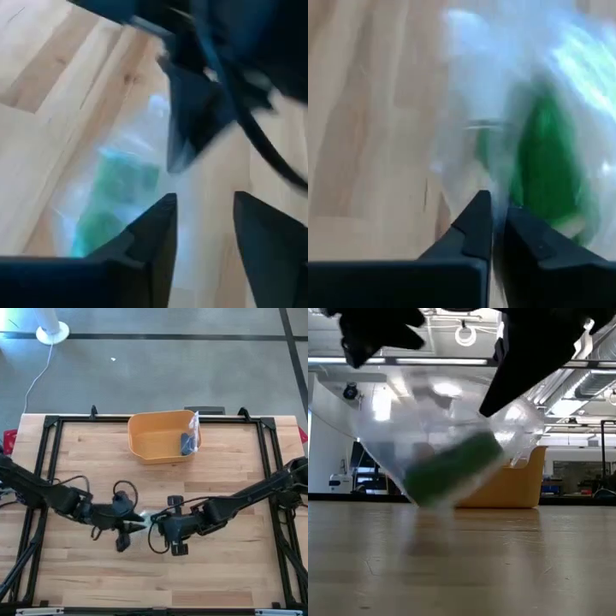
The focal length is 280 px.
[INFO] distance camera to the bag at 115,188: 30.0 cm
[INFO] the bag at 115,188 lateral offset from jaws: left by 7.7 cm
